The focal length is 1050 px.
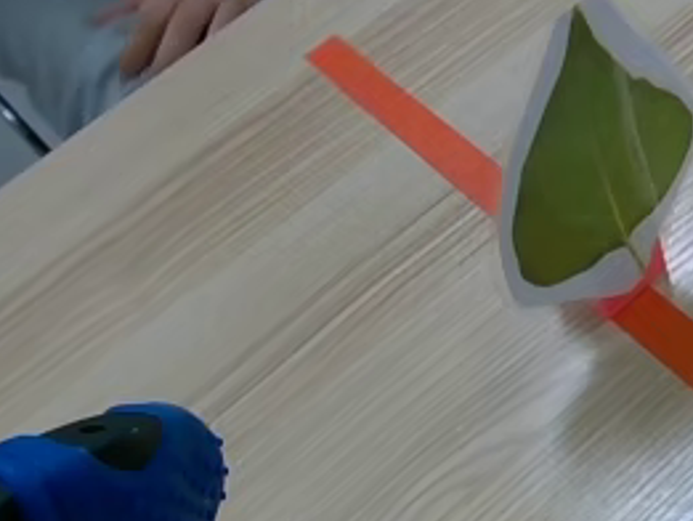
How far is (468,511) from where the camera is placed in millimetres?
345

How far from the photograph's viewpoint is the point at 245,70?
0.535m

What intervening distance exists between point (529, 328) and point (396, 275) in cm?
6.4

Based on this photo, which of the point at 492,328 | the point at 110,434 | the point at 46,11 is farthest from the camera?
the point at 46,11

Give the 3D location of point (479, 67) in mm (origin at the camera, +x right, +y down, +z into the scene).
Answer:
(59, -84, 472)

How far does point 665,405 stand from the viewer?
13.25 inches

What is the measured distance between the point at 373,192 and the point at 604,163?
0.522 feet

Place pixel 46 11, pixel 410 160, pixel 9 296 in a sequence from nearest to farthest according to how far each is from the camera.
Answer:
pixel 410 160
pixel 9 296
pixel 46 11

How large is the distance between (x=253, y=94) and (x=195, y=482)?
16.76 inches

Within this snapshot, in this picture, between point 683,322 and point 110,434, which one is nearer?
point 110,434

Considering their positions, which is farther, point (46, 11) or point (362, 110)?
point (46, 11)

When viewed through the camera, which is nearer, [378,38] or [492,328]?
[492,328]

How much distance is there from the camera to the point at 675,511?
0.313m

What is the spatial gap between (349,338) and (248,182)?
109 millimetres

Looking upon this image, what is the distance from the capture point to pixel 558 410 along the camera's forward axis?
353 mm

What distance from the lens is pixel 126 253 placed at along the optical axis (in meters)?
0.492

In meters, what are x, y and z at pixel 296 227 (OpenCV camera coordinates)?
(-0.020, -0.013, 0.458)

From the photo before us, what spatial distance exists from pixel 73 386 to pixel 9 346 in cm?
4.6

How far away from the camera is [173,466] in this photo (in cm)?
10.4

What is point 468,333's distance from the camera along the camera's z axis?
0.389m

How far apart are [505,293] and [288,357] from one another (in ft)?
0.293

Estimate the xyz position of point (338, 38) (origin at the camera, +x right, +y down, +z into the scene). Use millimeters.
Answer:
(-1, -103, 522)

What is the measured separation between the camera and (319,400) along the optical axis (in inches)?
15.69
